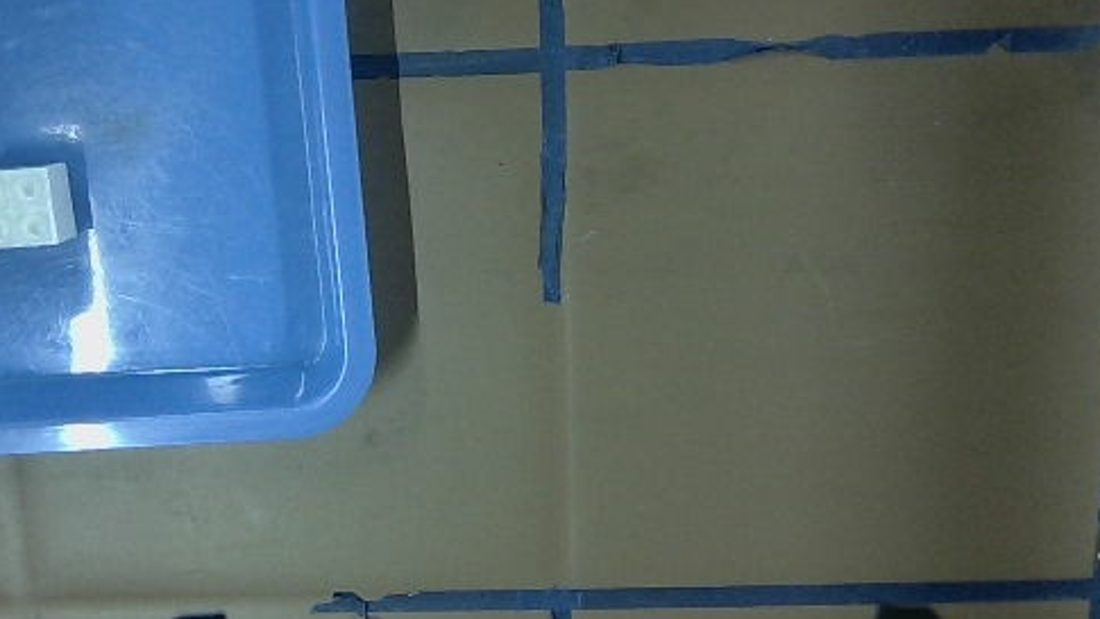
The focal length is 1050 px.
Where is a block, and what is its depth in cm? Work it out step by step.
Position in the image: (26, 207)
Opposite edges: (20, 169), (27, 246)
Apparent span = √((27 - 20)² + (246 - 169)²) = 77 px
Actual span ≈ 3.1 cm
Distance = focal length · actual span / apparent span = 1050 · 3.1 / 77 = 42.3 cm
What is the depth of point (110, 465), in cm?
47.1
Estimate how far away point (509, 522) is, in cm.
46.8
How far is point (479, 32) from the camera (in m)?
0.427
